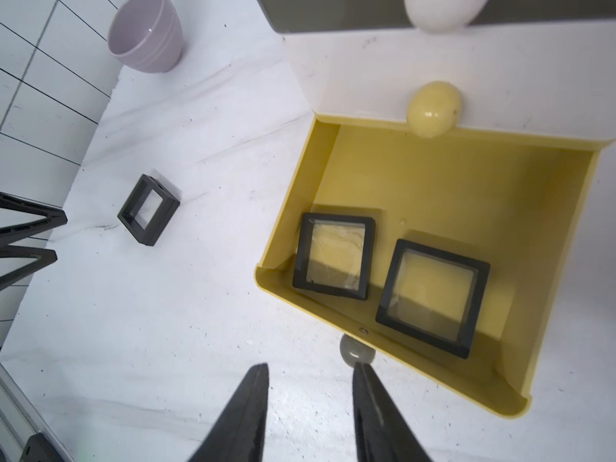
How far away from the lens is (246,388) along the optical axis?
8.0 cm

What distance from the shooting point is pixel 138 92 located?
44.8cm

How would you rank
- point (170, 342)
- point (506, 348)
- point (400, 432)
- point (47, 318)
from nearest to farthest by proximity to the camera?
1. point (400, 432)
2. point (506, 348)
3. point (170, 342)
4. point (47, 318)

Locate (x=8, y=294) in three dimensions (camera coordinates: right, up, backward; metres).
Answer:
(-0.505, -0.100, -0.440)

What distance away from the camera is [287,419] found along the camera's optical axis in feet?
0.806

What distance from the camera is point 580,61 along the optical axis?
110 millimetres

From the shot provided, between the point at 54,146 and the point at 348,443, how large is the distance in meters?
0.576

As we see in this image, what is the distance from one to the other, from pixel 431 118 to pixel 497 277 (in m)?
0.143

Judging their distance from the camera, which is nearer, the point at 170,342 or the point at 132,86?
the point at 170,342

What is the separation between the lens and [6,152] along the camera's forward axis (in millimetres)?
384

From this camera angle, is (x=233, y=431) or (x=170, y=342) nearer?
(x=233, y=431)

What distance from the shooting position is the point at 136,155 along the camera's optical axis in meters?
0.410

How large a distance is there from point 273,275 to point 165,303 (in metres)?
0.171

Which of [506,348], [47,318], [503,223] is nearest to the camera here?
[506,348]

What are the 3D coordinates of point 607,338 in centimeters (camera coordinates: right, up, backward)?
(21.2, -7.1, -18.1)

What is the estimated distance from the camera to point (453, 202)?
22.9 cm

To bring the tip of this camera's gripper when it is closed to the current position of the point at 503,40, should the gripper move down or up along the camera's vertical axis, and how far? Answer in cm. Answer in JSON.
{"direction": "up", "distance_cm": 12.8}

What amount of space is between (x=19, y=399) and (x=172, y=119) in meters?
0.444

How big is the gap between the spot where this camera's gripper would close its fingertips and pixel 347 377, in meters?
0.163

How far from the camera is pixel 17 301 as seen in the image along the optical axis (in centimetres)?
44.4

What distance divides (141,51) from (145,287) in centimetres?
30.7

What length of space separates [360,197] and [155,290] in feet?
0.921

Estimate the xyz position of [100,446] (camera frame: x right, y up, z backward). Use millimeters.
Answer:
(-251, -243, -314)

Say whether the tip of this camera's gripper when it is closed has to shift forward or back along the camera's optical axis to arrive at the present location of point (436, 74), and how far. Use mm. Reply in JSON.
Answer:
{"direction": "forward", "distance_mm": 43}

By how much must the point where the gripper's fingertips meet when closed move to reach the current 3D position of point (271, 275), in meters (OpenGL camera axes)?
(-0.036, 0.012, -0.149)

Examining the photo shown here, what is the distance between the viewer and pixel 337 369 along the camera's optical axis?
0.240 m

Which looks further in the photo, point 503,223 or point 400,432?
point 503,223
